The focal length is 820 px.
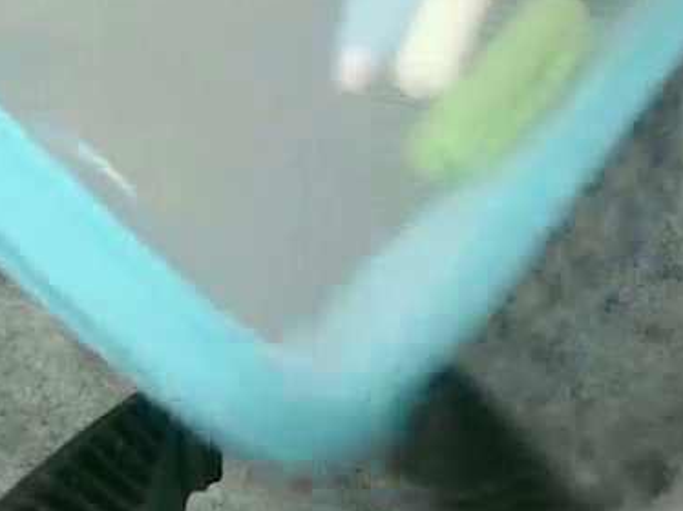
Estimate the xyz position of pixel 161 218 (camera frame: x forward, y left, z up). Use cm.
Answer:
(15.3, 3.4, 0.7)

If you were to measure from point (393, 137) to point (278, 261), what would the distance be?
0.03 m

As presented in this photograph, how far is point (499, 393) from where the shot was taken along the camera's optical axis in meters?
0.18

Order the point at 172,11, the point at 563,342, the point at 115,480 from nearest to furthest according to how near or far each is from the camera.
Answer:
1. the point at 115,480
2. the point at 172,11
3. the point at 563,342

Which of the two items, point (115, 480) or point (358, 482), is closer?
point (115, 480)

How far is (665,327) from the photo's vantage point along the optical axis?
7.27 inches

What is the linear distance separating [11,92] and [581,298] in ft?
0.40

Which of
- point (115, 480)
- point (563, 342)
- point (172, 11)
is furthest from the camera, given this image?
point (563, 342)

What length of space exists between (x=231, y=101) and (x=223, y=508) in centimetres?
8.2

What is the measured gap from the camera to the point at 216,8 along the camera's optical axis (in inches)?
6.14

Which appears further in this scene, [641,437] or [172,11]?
[641,437]

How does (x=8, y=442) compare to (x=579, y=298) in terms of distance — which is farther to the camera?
(x=579, y=298)

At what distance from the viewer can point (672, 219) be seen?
185 millimetres

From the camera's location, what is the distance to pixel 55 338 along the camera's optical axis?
6.33 inches

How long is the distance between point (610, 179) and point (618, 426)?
0.05m

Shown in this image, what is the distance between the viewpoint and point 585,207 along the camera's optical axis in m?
0.18

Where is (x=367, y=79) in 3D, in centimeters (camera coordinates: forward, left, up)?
(16.1, -0.5, 3.4)

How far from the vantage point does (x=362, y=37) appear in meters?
0.16

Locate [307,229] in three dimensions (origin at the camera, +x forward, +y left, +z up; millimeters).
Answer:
(158, 6, 5)

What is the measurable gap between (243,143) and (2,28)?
0.05 meters

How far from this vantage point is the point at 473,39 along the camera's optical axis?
6.48 inches

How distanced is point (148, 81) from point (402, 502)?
0.10m

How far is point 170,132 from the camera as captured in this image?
0.15 meters
